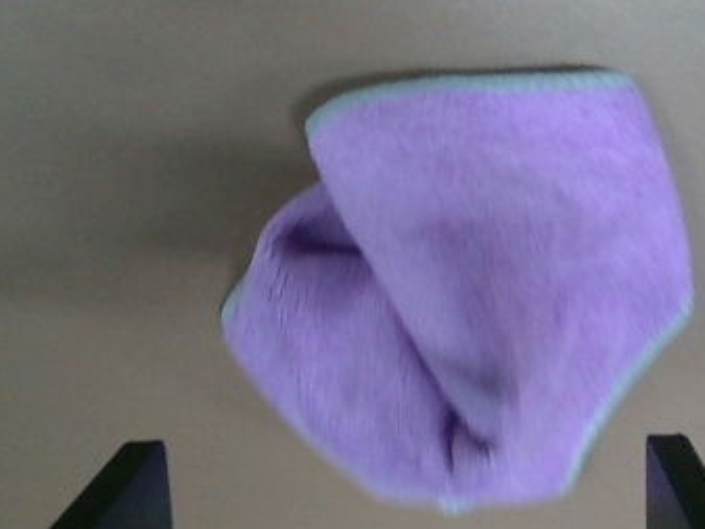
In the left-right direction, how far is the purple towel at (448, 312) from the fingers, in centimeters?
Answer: 0.7 centimetres right
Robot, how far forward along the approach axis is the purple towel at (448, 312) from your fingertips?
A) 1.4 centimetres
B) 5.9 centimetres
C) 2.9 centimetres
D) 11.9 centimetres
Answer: B
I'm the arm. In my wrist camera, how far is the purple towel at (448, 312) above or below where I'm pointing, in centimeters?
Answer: 1.0 centimetres up
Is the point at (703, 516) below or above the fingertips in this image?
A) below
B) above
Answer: A
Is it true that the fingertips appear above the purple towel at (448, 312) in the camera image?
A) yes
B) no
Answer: B
